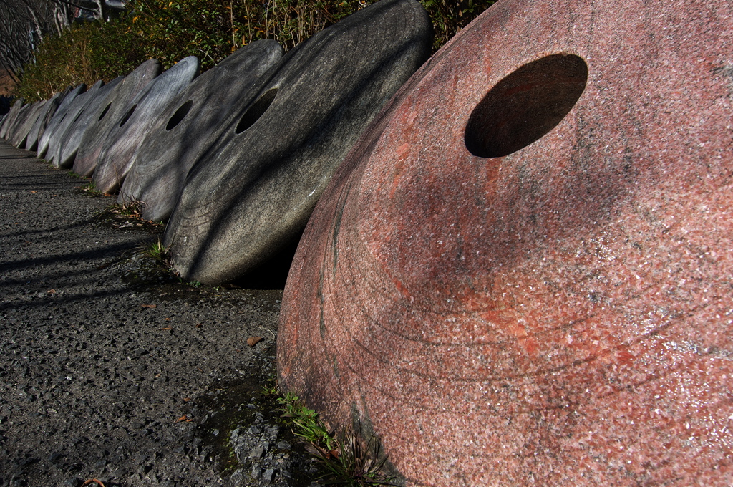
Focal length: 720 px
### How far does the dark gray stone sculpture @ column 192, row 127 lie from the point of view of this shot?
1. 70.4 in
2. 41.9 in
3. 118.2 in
3. 118.2 in

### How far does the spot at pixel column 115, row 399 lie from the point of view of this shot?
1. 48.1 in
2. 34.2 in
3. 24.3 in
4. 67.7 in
4. 67.7 in

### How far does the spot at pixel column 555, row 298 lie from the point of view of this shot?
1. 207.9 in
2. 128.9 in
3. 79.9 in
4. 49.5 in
4. 49.5 in

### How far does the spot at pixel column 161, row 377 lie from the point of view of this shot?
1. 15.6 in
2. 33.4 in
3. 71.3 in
3. 71.3 in

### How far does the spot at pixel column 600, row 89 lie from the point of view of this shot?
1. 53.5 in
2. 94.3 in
1. 53.5 in

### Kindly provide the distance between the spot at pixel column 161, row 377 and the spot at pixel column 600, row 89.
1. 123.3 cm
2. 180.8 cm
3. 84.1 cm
1. 123.3 cm

